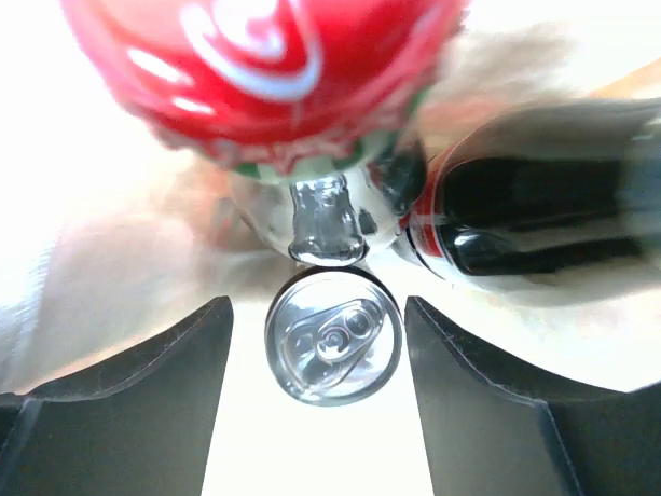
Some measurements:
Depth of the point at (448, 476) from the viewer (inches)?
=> Roughly 3.8 in.
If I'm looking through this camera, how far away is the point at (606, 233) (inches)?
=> Its depth is about 3.0 in.
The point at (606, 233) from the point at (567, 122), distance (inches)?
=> Roughly 1.0 in in a straight line.
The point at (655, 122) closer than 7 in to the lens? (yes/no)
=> Yes
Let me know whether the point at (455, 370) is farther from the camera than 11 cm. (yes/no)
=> No
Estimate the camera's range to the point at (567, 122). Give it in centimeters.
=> The point at (567, 122) sits about 8.7 cm away.
